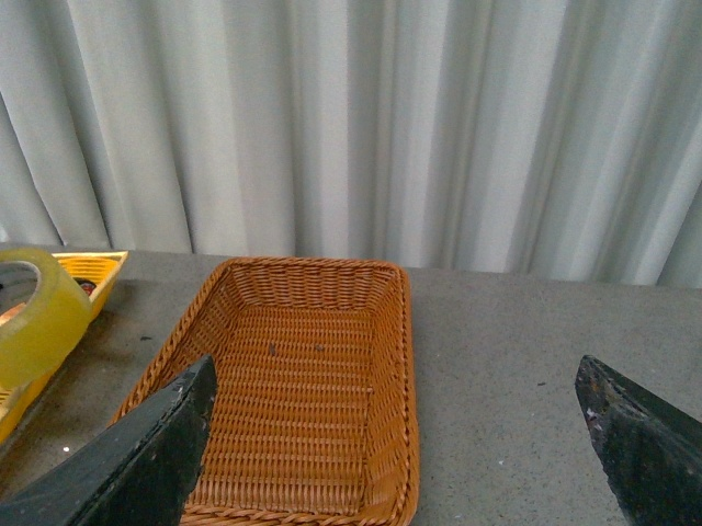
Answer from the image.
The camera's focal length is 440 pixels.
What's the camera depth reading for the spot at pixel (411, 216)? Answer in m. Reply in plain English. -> The depth is 0.672 m.
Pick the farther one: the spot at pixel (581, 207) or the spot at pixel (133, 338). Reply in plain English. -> The spot at pixel (581, 207) is more distant.
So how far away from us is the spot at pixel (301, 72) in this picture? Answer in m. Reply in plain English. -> 0.586 m from the camera.
